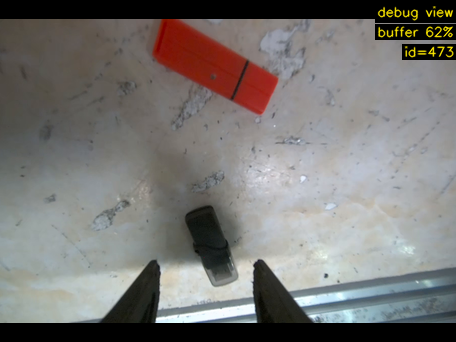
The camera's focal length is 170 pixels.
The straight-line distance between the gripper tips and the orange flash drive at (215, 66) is 96 millimeters.
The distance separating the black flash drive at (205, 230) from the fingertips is 19 millimeters.
